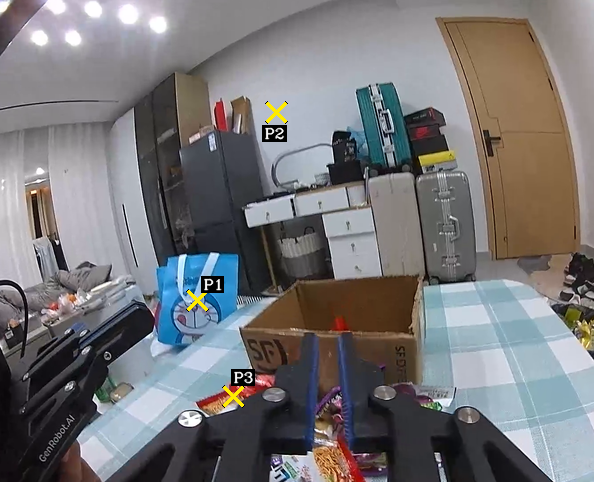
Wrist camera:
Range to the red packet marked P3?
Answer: 29 cm.
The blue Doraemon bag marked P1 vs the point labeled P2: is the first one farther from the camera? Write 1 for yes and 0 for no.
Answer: 0
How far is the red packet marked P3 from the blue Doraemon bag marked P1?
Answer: 52 cm.
